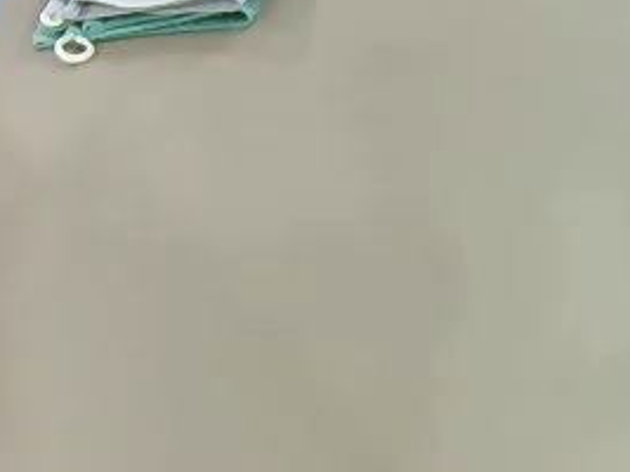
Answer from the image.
Checking the surface at (46, 433) against the surface at (456, 29), the one with less depth is the surface at (46, 433).
The 3D distance between the surface at (291, 116) and the surface at (456, 29) comes to 162 mm.
The surface at (626, 456) lies at roughly 376 mm from the camera.
The depth of the surface at (10, 404) is 417 mm.
When the surface at (291, 116) and the surface at (562, 435) are compared by distance to the camera, the closer is the surface at (562, 435).
Looking through the camera, the surface at (593, 447) is about 381 mm away.
